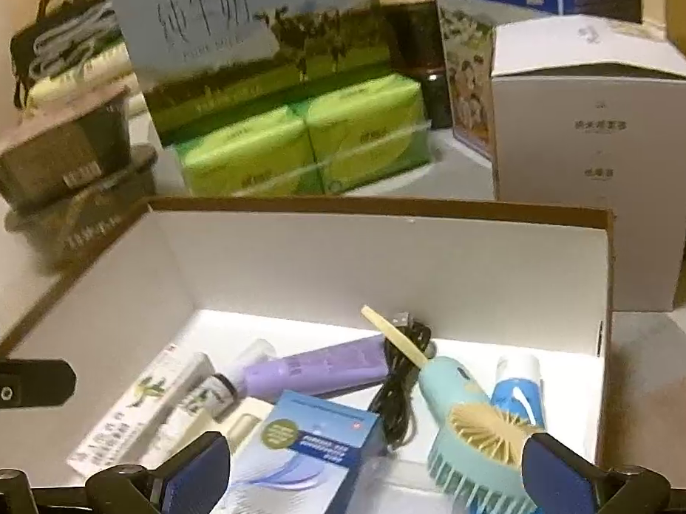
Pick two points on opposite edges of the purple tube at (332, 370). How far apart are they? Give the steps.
True size ~ 9.9 cm
Opposite edges: (243, 391), (385, 358)
Size in pixels = sqrt((385 - 243)**2 + (391 - 358)**2) = 146 px
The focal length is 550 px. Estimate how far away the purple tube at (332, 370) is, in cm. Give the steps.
Distance = focal length * true size / size in pixels = 550 * 9.9 / 146 = 37.3 cm
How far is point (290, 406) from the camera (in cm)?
32.2
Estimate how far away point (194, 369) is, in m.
0.384
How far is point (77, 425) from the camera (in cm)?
35.9
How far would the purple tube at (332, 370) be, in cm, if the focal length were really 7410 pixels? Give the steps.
Distance = focal length * true size / size in pixels = 7410 * 9.9 / 146 = 502.5 cm
